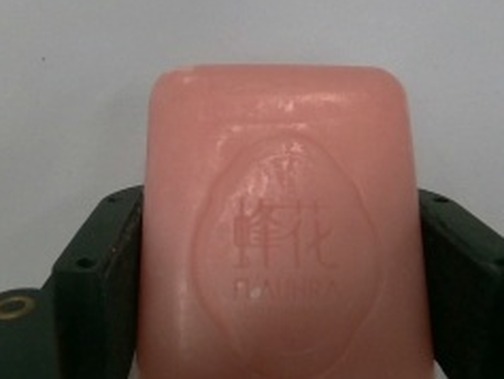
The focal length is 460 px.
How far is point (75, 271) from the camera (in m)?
0.067
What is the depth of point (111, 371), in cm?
7.1
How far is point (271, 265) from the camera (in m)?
0.077
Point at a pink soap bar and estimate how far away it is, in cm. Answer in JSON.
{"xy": [288, 354], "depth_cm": 7.4}
